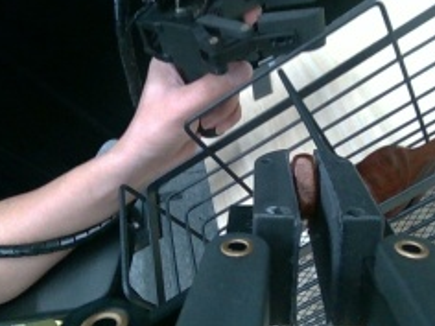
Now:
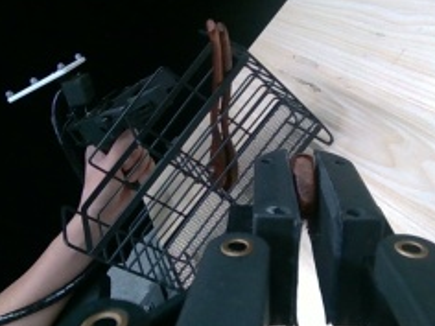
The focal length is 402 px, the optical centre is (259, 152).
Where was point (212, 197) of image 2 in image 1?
hidden
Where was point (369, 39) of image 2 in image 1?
out of view
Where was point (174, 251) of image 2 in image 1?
hidden
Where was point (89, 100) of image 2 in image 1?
out of view
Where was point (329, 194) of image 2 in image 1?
on the gripper
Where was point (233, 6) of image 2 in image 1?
out of view
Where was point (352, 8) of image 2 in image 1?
out of view
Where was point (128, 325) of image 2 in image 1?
on the gripper
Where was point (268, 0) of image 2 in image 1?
out of view
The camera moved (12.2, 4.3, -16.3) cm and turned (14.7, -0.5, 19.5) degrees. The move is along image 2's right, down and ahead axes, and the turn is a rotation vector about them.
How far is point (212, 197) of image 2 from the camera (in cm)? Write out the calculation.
In image 1: hidden, so can't triangulate
Estimated depth ≈ 46.9 cm
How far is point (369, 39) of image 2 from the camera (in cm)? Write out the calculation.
In image 1: out of view, so can't triangulate
Estimated depth ≈ 42.1 cm
